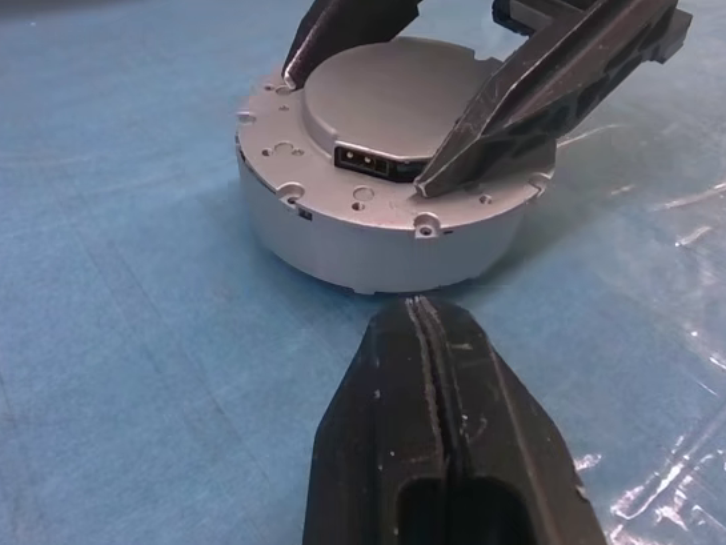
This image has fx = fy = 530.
camera depth of the point at [269, 197] ... 13 cm
d(the point at [33, 337], the motor housing at [369, 235]) ... 10 cm
estimated depth of the point at [629, 525] ... 11 cm
the point at [131, 355] camera distance ... 14 cm
estimated depth of the point at [598, 95] ... 13 cm
distance camera to the motor housing at [369, 235] ... 13 cm
the point at [33, 337] z distance from camera ... 14 cm
nearer item, the point at [360, 56] vs the point at [416, 260] ... the point at [416, 260]
